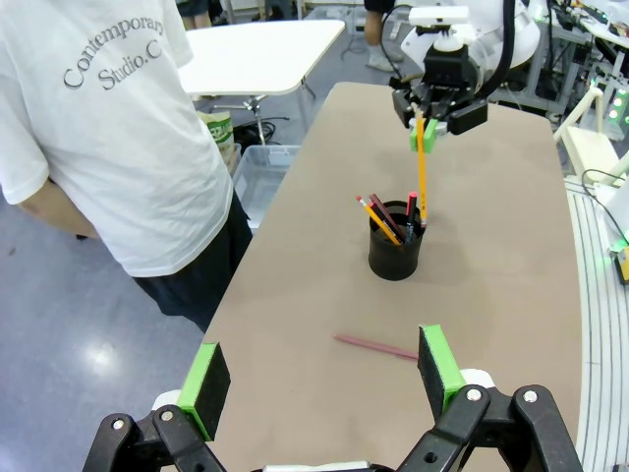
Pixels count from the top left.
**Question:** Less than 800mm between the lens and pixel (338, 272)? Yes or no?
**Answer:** yes

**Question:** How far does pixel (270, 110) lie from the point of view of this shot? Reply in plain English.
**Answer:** From the viewpoint of this photo, pixel (270, 110) is 2513mm away.

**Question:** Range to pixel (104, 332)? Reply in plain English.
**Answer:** Relative to the camera, pixel (104, 332) sits at a depth of 1596mm.

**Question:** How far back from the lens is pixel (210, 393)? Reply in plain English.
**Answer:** The scene depth at pixel (210, 393) is 122mm.

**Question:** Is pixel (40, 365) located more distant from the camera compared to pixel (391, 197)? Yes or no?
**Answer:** yes

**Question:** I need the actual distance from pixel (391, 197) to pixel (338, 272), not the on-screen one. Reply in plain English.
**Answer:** The estimated distance from pixel (338, 272) to pixel (391, 197) is 191mm.

